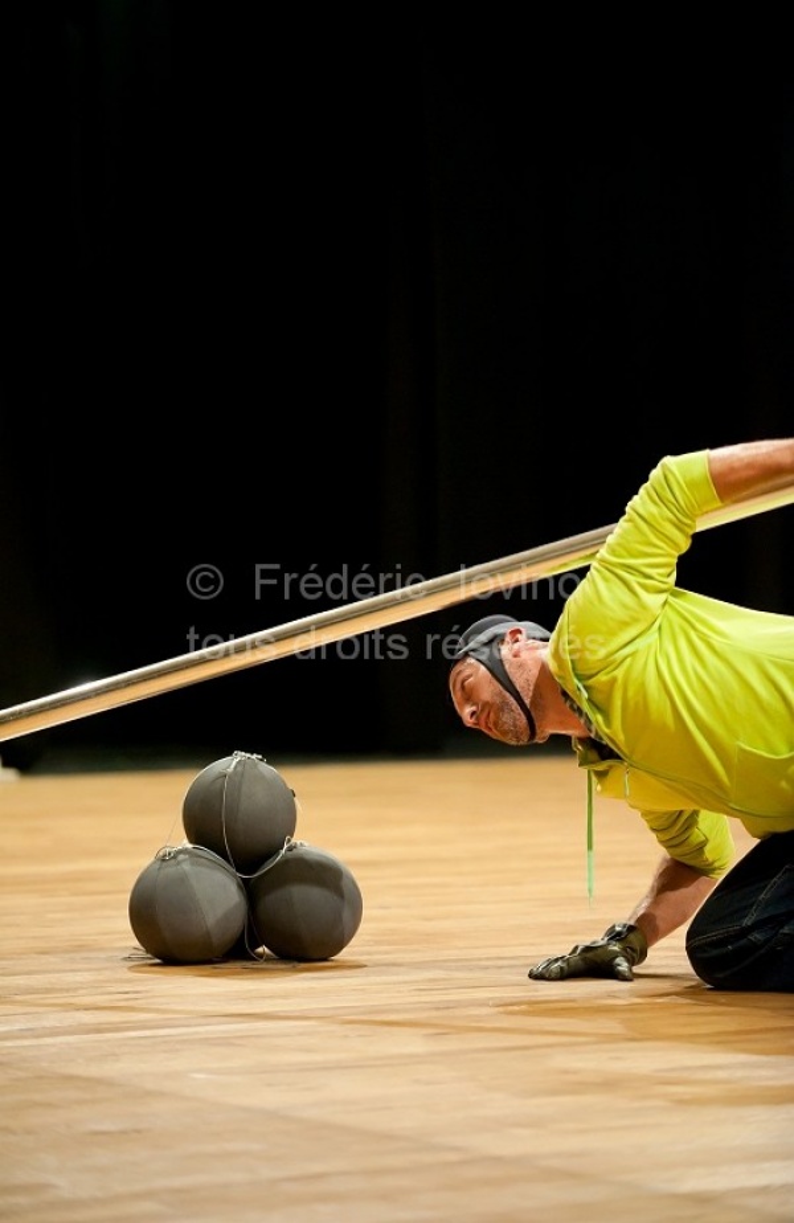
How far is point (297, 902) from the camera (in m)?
5.941
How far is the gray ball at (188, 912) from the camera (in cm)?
587.9
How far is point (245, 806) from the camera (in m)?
6.059
